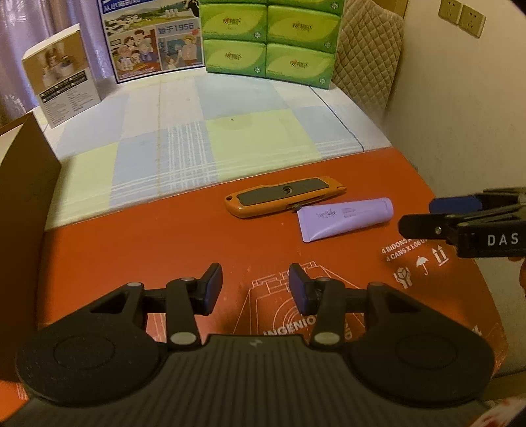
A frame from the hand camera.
Operator: Grasp planning: width of the lilac tube? Use millimeters. Digits only.
Robot: 34
Operator: If I'm looking through this camera, how far away is the small white box? Use millimeters. Digits only.
Robot: 330
Operator: Of the milk carton case and the red cardboard sheet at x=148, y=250, which lies nearer to the camera?
Robot: red cardboard sheet
Operator: How far is the lilac tube at x=345, y=219 from the milk carton case at x=151, y=39? Use millimeters. Digits only.
Robot: 516
Operator: Width across the orange utility knife, please. Use millimeters. Digits only.
Robot: 32
